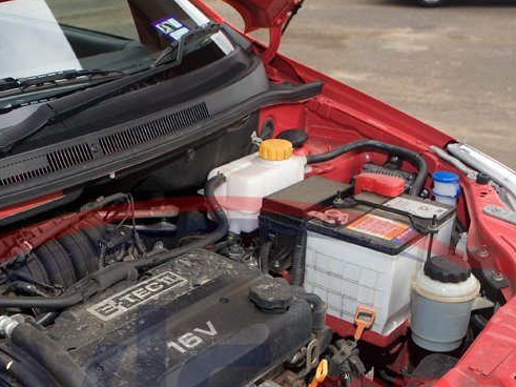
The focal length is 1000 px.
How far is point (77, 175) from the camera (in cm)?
151.8
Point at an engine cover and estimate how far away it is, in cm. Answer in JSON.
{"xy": [180, 343], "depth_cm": 134.8}
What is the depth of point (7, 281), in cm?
150.8
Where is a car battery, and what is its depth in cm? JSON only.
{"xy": [360, 245], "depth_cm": 154.3}
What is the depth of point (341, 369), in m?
1.538
